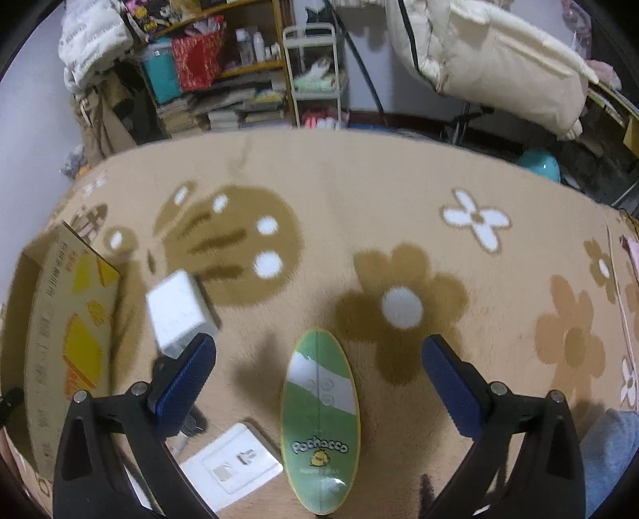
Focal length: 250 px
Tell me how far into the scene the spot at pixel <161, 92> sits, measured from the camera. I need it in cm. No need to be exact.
~71 cm
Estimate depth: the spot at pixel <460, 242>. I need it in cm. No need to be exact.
~21 cm
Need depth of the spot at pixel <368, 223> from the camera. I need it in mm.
~232 mm
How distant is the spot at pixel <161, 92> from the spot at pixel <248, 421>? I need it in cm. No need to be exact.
~121 cm
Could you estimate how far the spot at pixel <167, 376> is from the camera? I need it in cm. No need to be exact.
~7 cm
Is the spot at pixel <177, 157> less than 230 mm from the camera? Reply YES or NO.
NO
